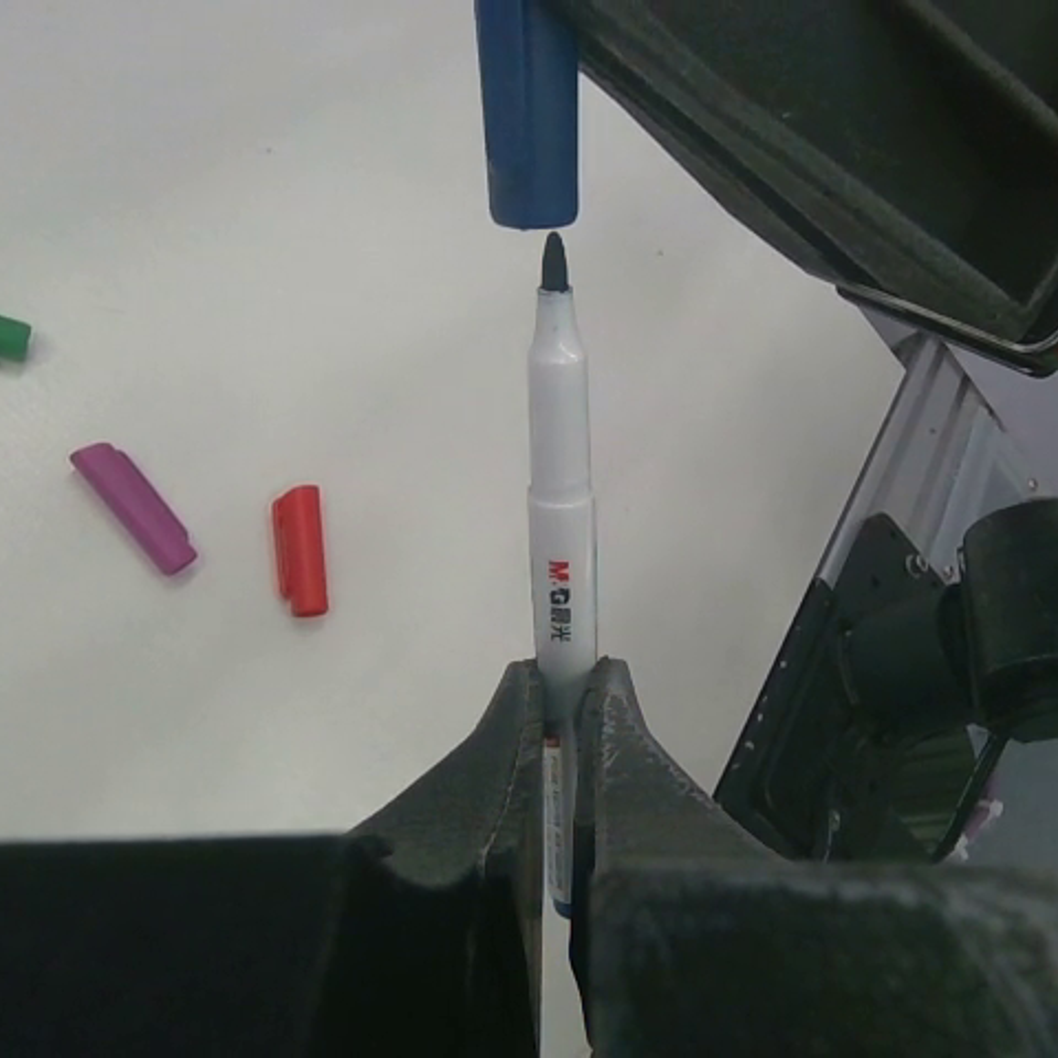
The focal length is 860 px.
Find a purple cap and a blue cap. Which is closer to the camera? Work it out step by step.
Purple cap: at (102, 463), depth ≈ 23.8 cm
Blue cap: at (527, 45), depth ≈ 9.0 cm
Comparison: 9.0 < 23.8
Answer: blue cap
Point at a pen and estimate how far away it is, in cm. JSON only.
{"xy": [560, 486], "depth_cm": 12.0}
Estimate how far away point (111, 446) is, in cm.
24.0
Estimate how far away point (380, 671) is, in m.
0.278
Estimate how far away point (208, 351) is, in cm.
27.7
